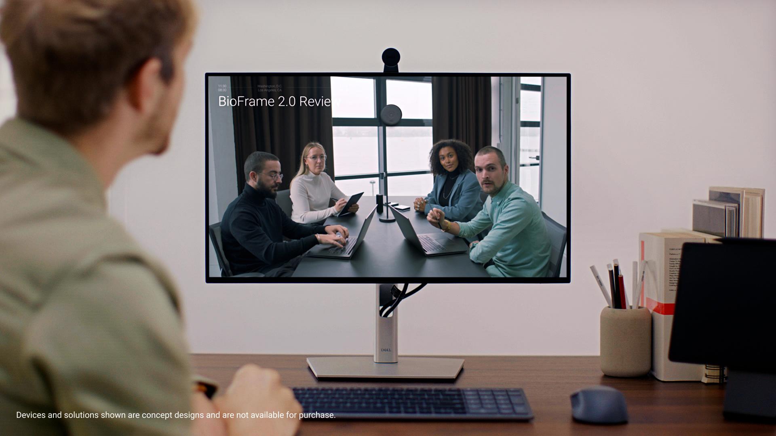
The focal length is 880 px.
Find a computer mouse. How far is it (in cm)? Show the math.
Pixel: (599, 406)
Edges: (571, 403), (627, 408)
Size in the image = sqrt((627 - 571)^2 + (408 - 403)^2) = 56 px
Physical size ≈ 8.0 cm
Depth = focal length * physical size / size in the image = 880 * 8.0 / 56 = 125.7 cm
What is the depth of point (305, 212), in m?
1.446
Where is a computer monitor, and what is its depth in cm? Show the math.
Pixel: (391, 175)
Edges: (208, 184), (568, 187)
Size in the image = sqrt((568 - 208)^2 + (187 - 184)^2) = 360 px
Physical size ≈ 59.3 cm
Depth = focal length * physical size / size in the image = 880 * 59.3 / 360 = 145.0 cm
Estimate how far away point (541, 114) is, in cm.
144.9
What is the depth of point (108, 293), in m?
0.754
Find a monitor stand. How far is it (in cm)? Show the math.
Pixel: (385, 357)
Edges: (307, 357), (462, 359)
Size in the image = sqrt((462 - 307)^2 + (359 - 357)^2) = 155 px
Physical size ≈ 26.0 cm
Depth = focal length * physical size / size in the image = 880 * 26.0 / 155 = 147.6 cm
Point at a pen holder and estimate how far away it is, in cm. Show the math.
Pixel: (625, 341)
Edges: (625, 309), (625, 376)
Size in the image = 376 - 309 = 67 px
Physical size ≈ 11.1 cm
Depth = focal length * physical size / size in the image = 880 * 11.1 / 67 = 145.8 cm
